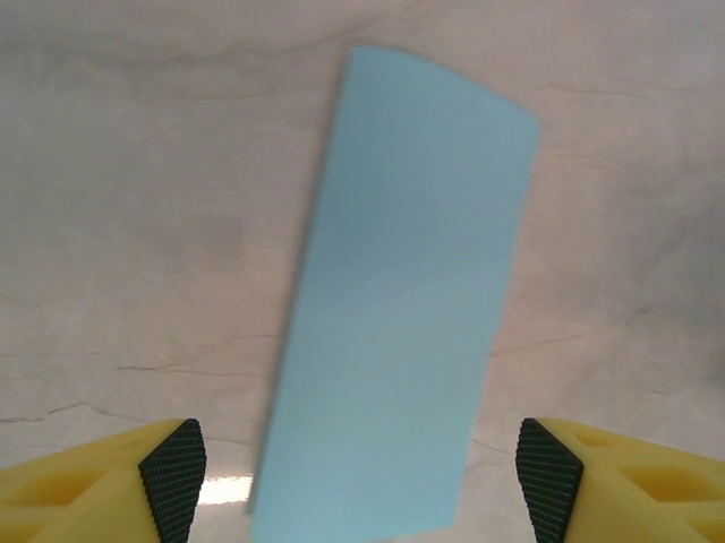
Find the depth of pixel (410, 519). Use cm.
19.6
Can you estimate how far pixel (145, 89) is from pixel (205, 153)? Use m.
0.029
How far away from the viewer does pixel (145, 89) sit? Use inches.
6.0
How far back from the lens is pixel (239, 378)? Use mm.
170
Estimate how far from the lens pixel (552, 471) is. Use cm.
7.8
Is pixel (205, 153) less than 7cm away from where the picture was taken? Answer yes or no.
No
